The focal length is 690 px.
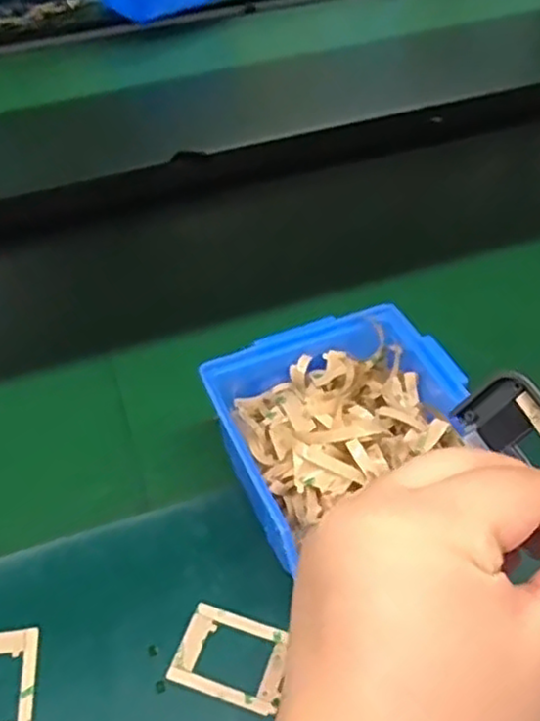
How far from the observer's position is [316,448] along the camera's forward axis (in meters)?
0.330

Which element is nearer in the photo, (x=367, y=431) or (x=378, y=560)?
(x=378, y=560)

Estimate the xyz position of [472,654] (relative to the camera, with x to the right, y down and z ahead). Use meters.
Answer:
(0.050, 0.072, 0.162)

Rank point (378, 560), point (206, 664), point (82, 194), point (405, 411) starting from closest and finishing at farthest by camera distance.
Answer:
point (378, 560) → point (206, 664) → point (405, 411) → point (82, 194)

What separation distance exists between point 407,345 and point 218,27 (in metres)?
0.623

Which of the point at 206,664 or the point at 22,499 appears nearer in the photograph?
the point at 206,664

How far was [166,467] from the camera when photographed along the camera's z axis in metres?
0.418

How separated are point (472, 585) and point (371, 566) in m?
0.025

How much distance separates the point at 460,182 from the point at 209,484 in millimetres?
457

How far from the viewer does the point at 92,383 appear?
480mm

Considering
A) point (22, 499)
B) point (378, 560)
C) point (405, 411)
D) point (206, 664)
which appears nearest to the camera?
point (378, 560)

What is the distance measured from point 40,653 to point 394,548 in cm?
24.2

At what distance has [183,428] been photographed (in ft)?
1.442

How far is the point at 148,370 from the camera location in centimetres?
48.6

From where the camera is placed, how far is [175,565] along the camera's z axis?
0.363 meters

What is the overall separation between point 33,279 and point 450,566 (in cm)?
47.2

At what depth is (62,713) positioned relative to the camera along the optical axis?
0.313 metres

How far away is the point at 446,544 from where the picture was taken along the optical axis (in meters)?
0.165

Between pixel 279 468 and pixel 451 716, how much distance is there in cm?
18.6

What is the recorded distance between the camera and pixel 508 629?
0.168m

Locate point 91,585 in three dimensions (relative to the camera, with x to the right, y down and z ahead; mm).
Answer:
(-92, 117, 353)

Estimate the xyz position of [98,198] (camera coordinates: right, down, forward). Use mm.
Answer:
(-141, -132, 589)
